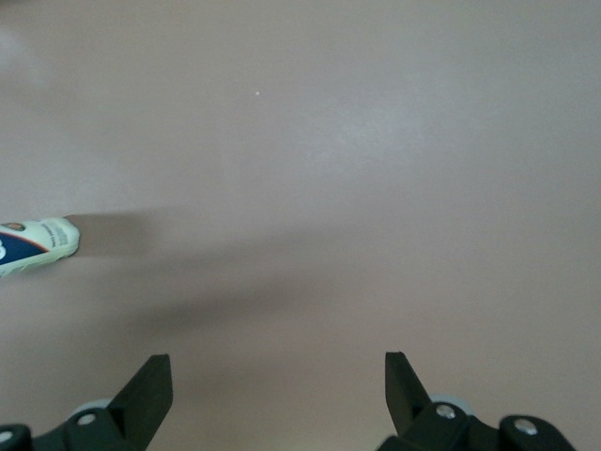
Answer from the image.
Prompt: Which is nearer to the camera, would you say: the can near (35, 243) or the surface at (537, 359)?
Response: the can near (35, 243)

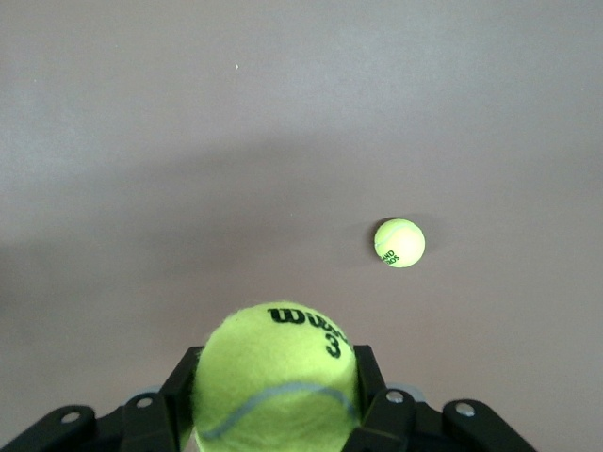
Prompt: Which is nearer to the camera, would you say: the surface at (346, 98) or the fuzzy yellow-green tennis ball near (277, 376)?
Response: the fuzzy yellow-green tennis ball near (277, 376)

